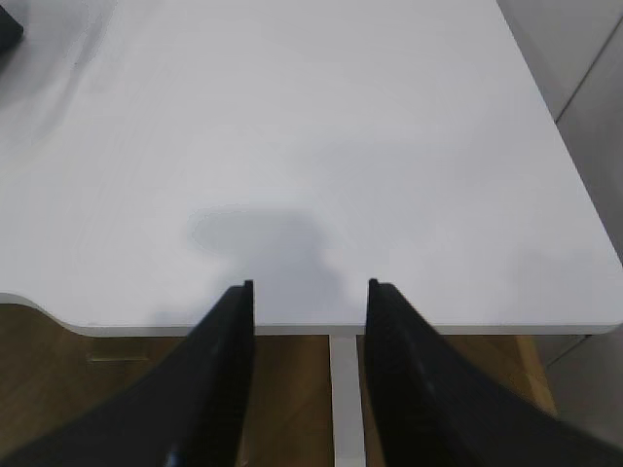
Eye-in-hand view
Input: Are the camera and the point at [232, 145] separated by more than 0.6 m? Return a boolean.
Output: False
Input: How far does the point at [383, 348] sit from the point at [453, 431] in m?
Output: About 0.039 m, straight-line.
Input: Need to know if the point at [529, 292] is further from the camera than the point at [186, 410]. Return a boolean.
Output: True
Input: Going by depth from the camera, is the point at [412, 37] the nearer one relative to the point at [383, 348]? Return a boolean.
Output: False
